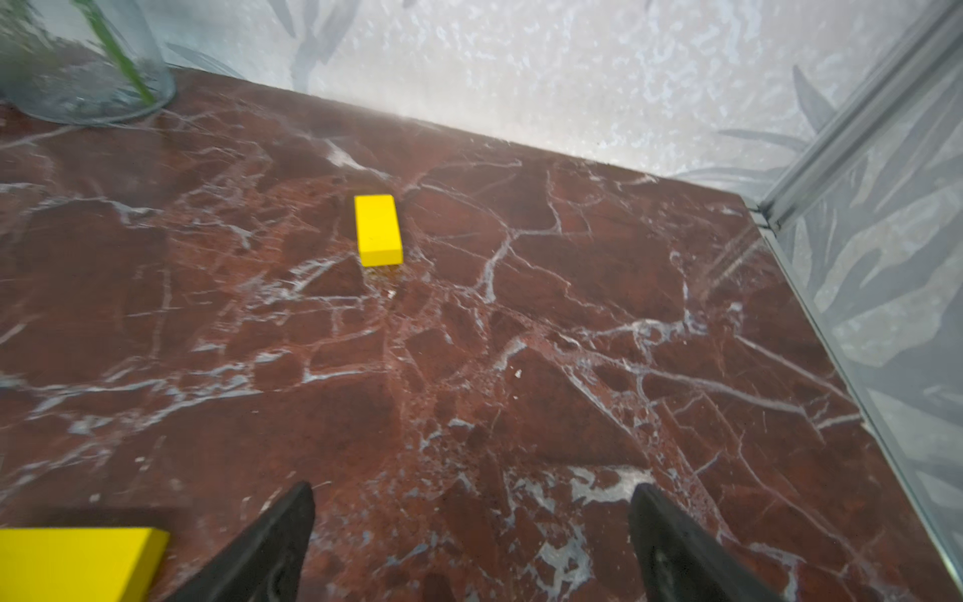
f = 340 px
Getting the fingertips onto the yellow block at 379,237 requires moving 7.0 cm to the left, 1.6 cm up and 18.3 cm forward.
